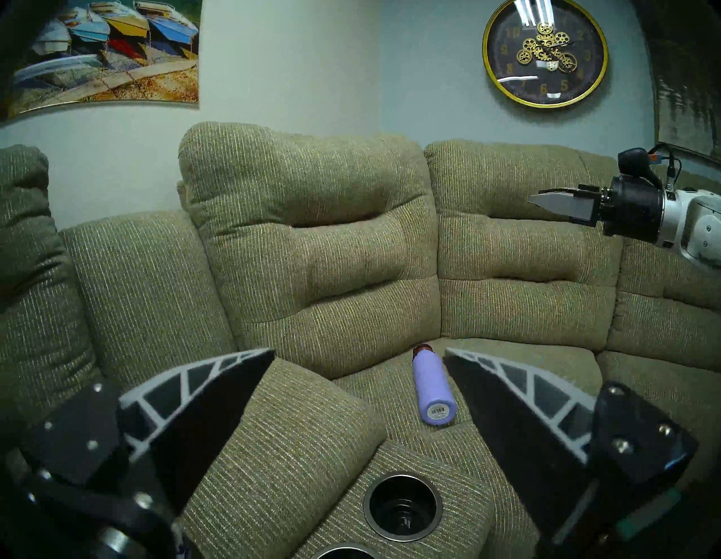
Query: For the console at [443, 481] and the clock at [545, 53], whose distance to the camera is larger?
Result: The more distant is the clock.
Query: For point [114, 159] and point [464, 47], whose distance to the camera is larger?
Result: The more distant is point [464, 47].
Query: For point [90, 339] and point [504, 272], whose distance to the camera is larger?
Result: The more distant is point [504, 272].
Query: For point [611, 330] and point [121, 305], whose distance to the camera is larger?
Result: The more distant is point [611, 330].
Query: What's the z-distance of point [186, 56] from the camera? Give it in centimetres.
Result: Somewhere near 70.9 centimetres.
